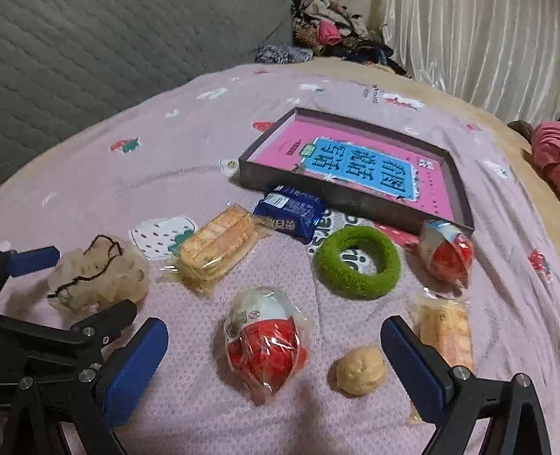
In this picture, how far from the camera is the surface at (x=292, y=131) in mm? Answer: In this image, the depth of the surface at (x=292, y=131) is roughly 431 millimetres.
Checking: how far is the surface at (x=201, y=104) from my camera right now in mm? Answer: Relative to the camera, the surface at (x=201, y=104) sits at a depth of 512 millimetres.
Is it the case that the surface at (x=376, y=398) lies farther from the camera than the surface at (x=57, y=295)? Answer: Yes
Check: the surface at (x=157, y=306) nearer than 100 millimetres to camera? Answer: No
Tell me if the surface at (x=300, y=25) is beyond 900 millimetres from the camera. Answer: Yes
